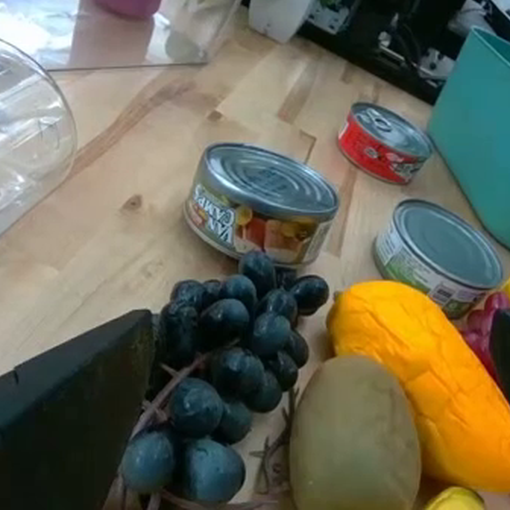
<question>Is a right pan the correct fix for the kiwi being off-centre?</question>
<answer>yes</answer>
<question>Facing the lens head-on, would the orange-yellow mango be off to your left or right?</question>
<answer>left</answer>
